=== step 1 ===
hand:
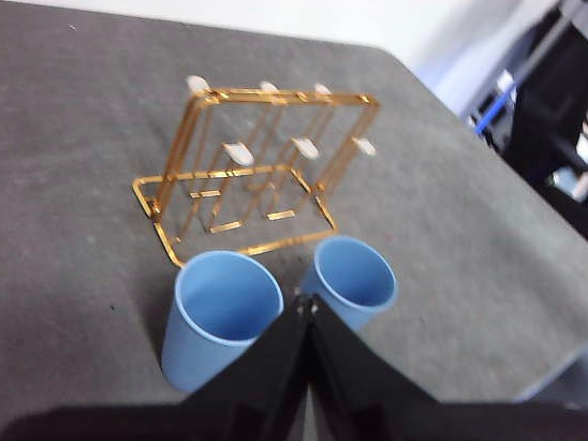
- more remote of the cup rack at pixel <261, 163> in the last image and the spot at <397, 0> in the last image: The spot at <397, 0> in the last image.
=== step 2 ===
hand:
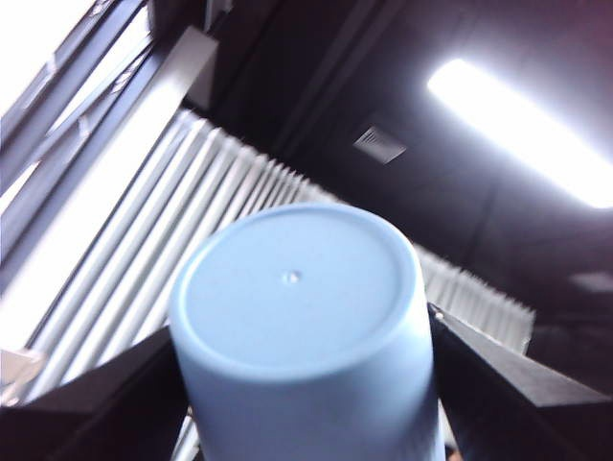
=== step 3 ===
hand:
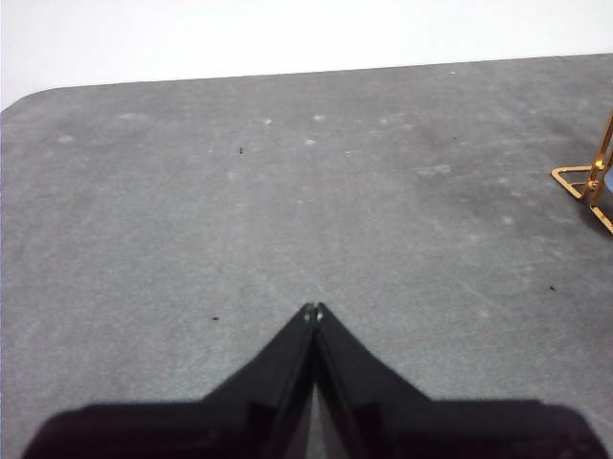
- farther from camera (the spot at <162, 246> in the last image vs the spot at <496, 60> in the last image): The spot at <496, 60> in the last image.
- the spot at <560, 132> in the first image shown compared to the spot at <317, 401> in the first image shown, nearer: The spot at <317, 401> in the first image shown.
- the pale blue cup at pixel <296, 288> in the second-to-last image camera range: 9.4 cm.
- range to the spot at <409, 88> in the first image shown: 107.2 cm.
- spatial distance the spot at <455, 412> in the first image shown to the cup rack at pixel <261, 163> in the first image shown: 62.5 cm.
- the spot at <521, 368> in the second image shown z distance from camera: 9.0 cm.
